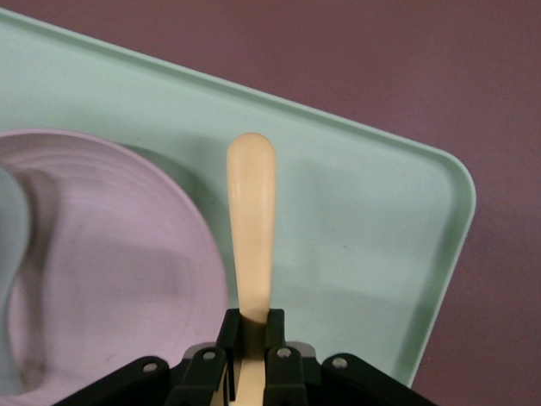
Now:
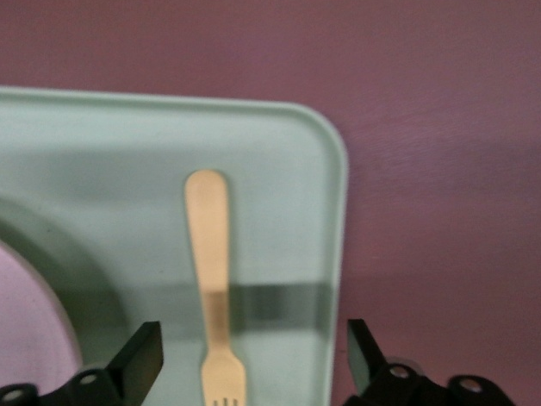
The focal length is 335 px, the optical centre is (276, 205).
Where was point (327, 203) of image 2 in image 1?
[448, 237]
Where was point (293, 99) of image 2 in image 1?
[441, 148]
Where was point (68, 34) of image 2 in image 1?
[281, 54]
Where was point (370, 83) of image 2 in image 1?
[504, 150]
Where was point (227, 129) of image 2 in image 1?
[386, 159]
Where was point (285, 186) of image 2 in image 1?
[418, 216]
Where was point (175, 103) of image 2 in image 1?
[351, 129]
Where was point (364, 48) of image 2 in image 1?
[506, 121]
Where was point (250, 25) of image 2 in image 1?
[424, 82]
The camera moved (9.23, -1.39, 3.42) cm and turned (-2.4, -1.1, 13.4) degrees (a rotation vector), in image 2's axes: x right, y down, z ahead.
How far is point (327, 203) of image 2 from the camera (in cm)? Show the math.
In image 1: (448, 237)
Lens distortion: small
Corrected for the turn = (448, 237) rotated by (2.4, 1.1, -13.4) degrees = (457, 181)
Shift in x = 457 - 327 = 130 px
Pixels from centre = 457 - 276 = 181 px
Depth = (focal length × move right - pixels from centre × move ahead) / shift = (335 × 9.23 - 181 × 3.42) / 130 = (3092.05 - 619.02) / 130 = 2473.03 / 130 = 19.0 cm
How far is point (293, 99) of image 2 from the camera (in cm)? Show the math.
In image 1: (441, 148)
Lens distortion: small
Corrected for the turn = (441, 148) rotated by (2.4, 1.1, -13.4) degrees = (431, 95)
Shift in x = 431 - 293 = 138 px
Pixels from centre = 431 - 276 = 155 px
Depth = (focal length × move right - pixels from centre × move ahead) / shift = (335 × 9.23 - 155 × 3.42) / 138 = (3092.05 - 530.1) / 138 = 2561.95 / 138 = 18.6 cm
